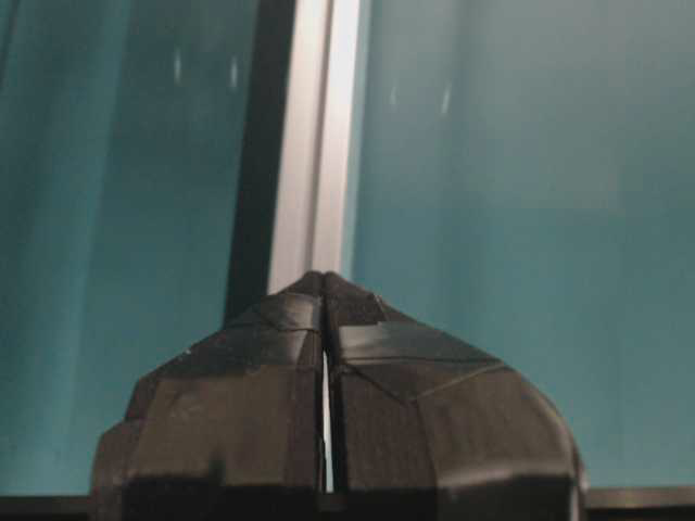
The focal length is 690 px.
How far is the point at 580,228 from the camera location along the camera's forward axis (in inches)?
14.84

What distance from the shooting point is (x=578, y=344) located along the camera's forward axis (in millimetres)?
362

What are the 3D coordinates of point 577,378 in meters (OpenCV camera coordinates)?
(0.126, 0.063, 0.358)

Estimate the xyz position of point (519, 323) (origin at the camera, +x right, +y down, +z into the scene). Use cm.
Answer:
(9.7, 3.6, 36.2)

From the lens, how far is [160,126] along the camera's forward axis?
36.8 centimetres

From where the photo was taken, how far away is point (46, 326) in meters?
0.339

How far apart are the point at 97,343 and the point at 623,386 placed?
0.884 feet

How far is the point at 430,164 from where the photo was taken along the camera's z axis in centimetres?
37.8

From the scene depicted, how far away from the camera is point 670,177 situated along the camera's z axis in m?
0.389

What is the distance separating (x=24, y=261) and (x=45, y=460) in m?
0.098

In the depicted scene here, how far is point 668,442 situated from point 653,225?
0.116 m

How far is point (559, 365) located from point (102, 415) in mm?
231

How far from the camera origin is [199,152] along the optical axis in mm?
367

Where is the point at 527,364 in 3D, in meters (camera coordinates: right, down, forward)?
(0.099, 0.056, 0.357)

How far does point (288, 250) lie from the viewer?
30.6 cm

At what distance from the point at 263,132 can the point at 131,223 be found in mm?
84

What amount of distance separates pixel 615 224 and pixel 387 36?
165 mm

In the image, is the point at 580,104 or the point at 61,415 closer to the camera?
the point at 61,415

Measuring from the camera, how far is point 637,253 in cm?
37.7
